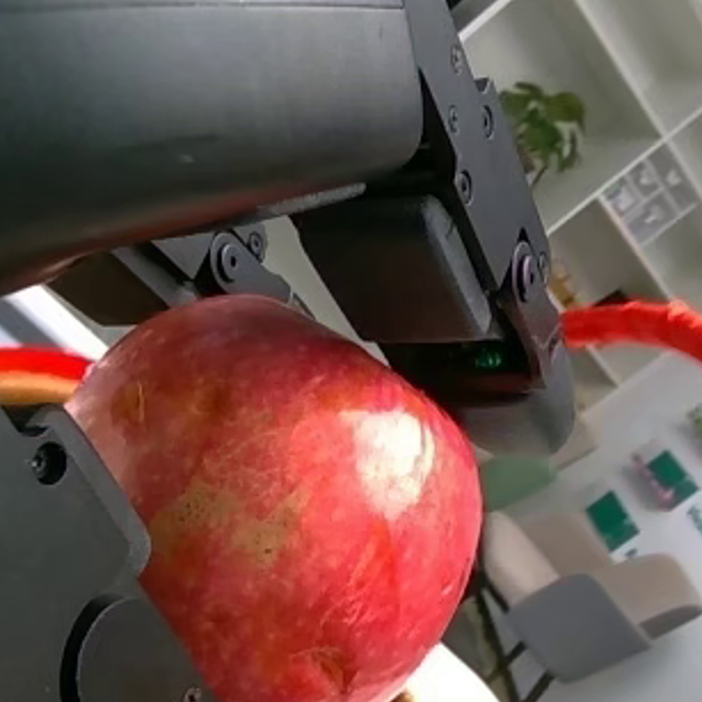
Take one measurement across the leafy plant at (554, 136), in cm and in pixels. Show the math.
Physical size ≈ 37.7 cm
Opposite edges: (534, 83), (566, 168)
Size in pixels = √((566 − 534)² + (168 − 83)²) = 91 px
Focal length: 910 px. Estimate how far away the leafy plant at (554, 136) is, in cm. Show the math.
Distance from the camera = focal length × physical size ÷ size in pixels = 910 × 37.7 ÷ 91 = 377.0 cm
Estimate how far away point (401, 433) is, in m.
0.129
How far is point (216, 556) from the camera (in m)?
0.113
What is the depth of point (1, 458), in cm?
8.0
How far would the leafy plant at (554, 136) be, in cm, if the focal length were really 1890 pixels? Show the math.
Distance from the camera = focal length × physical size ÷ size in pixels = 1890 × 37.7 ÷ 91 = 783.0 cm
